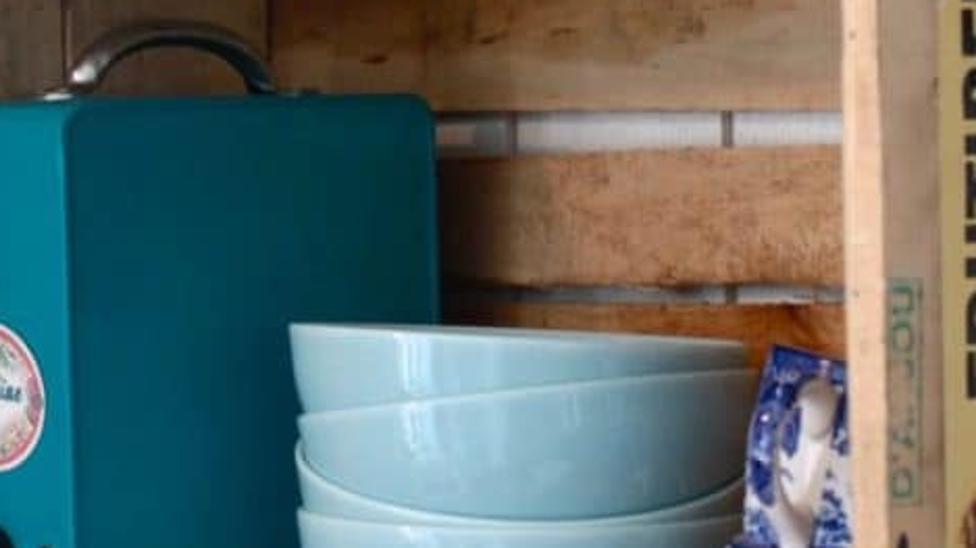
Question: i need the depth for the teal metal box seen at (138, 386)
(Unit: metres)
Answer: About 1.689 metres from the camera.

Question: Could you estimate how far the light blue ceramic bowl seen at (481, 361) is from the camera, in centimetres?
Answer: Depth: 158.9 centimetres.

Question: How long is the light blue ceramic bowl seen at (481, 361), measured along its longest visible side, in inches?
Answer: Around 5.9 inches, longest side.

